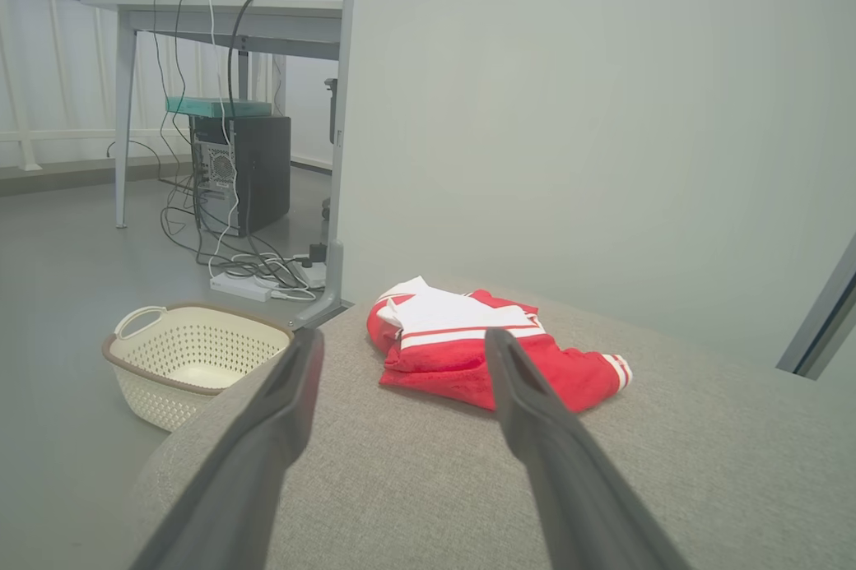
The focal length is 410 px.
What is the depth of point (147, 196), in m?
1.997
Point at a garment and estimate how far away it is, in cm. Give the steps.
Pixel: (427, 322)
Edges: (367, 321), (628, 383)
Span in pixels = sqrt((628 - 367)**2 + (383 - 321)**2) = 268 px
True span ~ 22.9 cm
Distance from the camera = focal length * true span / span in pixels = 410 * 22.9 / 268 = 35.0 cm
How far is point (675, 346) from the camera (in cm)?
45.1
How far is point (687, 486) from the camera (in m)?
0.261
